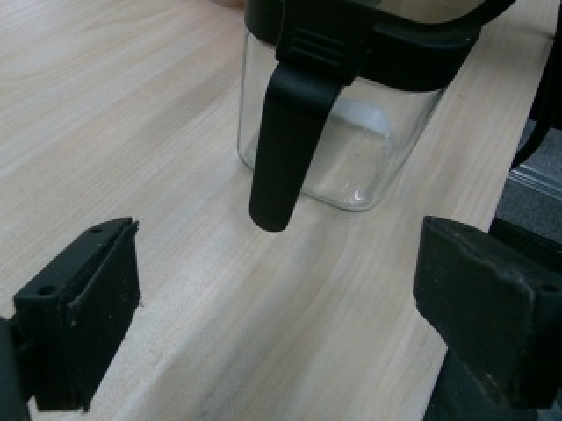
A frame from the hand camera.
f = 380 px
farther target (point (139, 388), point (418, 149)): point (418, 149)
sensor-to-point (429, 227) distance: 95 mm
farther from camera (point (536, 372) vs point (237, 269)): point (237, 269)
point (151, 306) depth from viewpoint: 137 mm
camera-to-point (222, 200) distance: 170 mm
